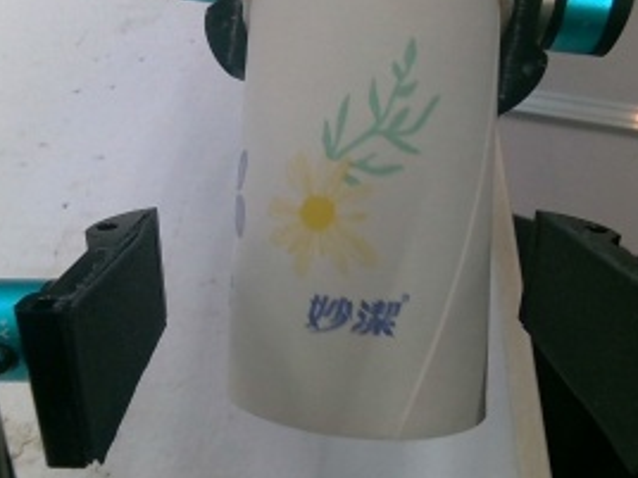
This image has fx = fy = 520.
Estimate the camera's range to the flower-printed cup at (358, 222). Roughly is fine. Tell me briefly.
Roughly 8 cm.
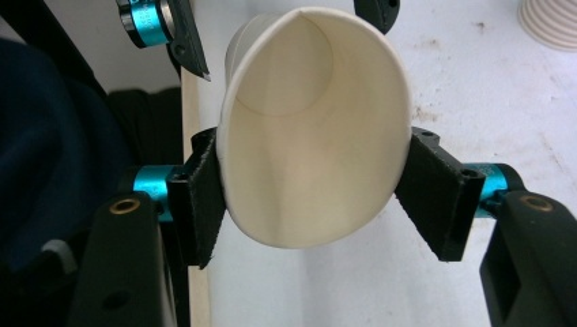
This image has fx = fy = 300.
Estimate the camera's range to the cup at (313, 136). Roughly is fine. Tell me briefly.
Roughly 14 cm.
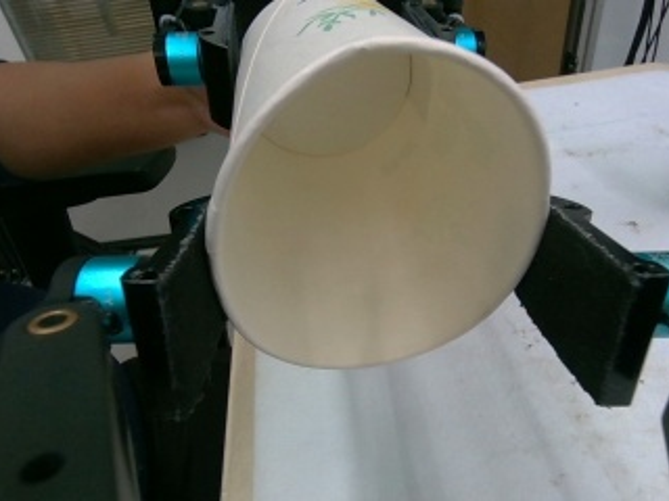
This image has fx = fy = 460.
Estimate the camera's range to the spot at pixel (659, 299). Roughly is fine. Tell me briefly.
Roughly 7 cm.
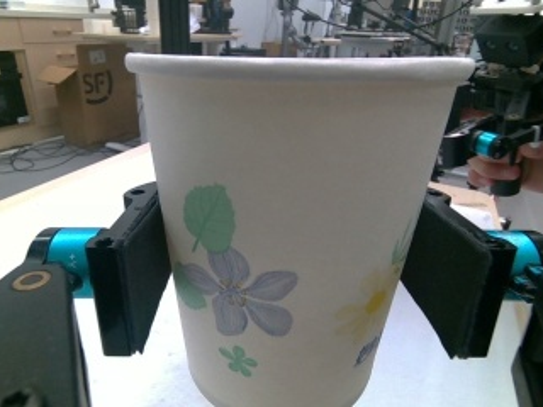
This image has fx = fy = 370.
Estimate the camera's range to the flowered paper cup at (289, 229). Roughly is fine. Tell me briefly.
Roughly 7 cm.
